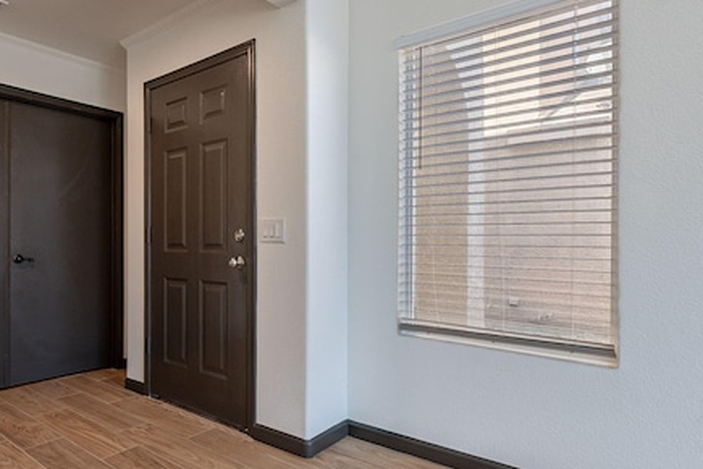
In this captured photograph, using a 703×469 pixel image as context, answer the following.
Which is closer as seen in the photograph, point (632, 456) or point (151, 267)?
point (632, 456)

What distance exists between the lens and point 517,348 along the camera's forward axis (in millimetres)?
2074

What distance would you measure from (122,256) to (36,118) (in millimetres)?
1220

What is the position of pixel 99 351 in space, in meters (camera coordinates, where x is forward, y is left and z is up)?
(3.46, 2.07, -0.96)

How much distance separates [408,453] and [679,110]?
71.0 inches

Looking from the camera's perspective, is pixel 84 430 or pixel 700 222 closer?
pixel 700 222

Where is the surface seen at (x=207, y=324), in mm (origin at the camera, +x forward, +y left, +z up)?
(2613, 865, -535)

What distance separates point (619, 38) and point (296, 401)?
2.04 m

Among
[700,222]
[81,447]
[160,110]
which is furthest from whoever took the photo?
[160,110]

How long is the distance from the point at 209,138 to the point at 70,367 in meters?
2.20

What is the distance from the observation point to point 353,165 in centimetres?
247

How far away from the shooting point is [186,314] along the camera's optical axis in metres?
2.72

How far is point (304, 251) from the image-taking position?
7.31 feet

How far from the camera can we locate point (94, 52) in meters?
3.24

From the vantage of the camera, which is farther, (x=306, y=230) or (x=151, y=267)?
(x=151, y=267)

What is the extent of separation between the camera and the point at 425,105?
91.0 inches

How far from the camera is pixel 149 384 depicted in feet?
9.50

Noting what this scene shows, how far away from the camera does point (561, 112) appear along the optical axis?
2.01 metres

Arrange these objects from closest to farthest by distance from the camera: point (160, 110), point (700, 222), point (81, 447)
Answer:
point (700, 222), point (81, 447), point (160, 110)

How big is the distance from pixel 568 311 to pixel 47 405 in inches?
117

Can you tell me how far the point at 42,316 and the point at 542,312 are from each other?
10.7 feet

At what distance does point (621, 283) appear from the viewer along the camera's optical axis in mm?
1874

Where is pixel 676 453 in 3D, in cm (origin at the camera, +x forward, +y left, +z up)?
(179, -113, -78)
